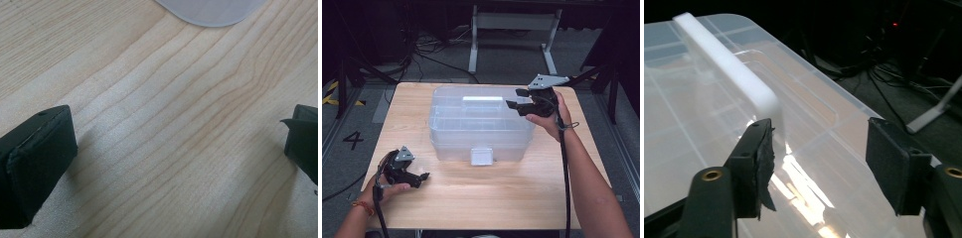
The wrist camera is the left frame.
How far away from the viewer does the box at pixel (210, 11) sit? Round it. Spell it out. -> thirteen centimetres
How far away from the viewer does the surface at (167, 22) sit? Round it. Spell it out. -> thirteen centimetres
How far away from the viewer does the surface at (196, 81) sit? Round it. Spell it out. -> eleven centimetres
